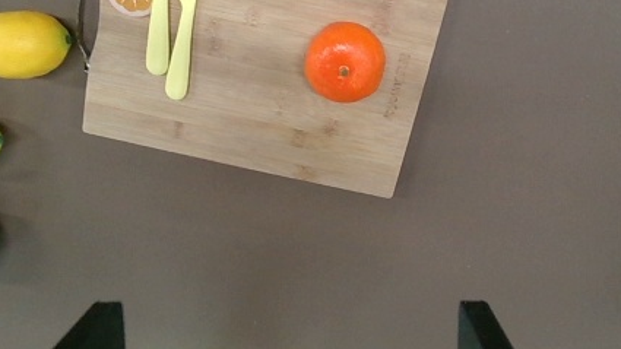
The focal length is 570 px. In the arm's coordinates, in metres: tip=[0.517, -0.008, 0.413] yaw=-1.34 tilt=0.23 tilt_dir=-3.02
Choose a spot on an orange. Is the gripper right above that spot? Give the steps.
Orange: pixel (345, 57)
Where the gripper would land: (326, 48)
Offset right in the image ~ 0.016 m
Offset up in the image ~ -0.008 m
Image right, in the arm's axes = (cos(yaw), sin(yaw)) = (cos(-1.34), sin(-1.34)) = (0.229, -0.973)
Image up, in the arm's axes = (-sin(yaw), cos(yaw)) = (0.973, 0.229)
Move = offset right * image right + offset up * image up = 0.016 * (0.229, -0.973) + (-0.008) * (0.973, 0.229) = (-0.004, -0.017) m
New position = tip + move = (0.517, -0.008) + (-0.004, -0.017) = (0.513, -0.025) m
Length of the move = sqrt((-0.004)**2 + (-0.017)**2) = 0.017 m
Lined up (within 0.02 m)? 0.017 < 0.02, so yes
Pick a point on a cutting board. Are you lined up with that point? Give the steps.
Cutting board: pixel (252, 114)
Where the gripper would land: (326, 48)
Offset right in the image ~ -0.078 m
Offset up in the image ~ -0.079 m
Image right, in the arm's axes = (cos(yaw), sin(yaw)) = (cos(-1.34), sin(-1.34)) = (0.229, -0.973)
Image up, in the arm's axes = (-sin(yaw), cos(yaw)) = (0.973, 0.229)
Move = offset right * image right + offset up * image up = -0.078 * (0.229, -0.973) + (-0.079) * (0.973, 0.229) = (-0.095, 0.058) m
New position = tip + move = (0.517, -0.008) + (-0.095, 0.058) = (0.422, 0.050) m
Length of the move = sqrt((-0.095)**2 + 0.058**2) = 0.111 m
Lined up (within 0.02 m)? 0.111 >= 0.02, so no
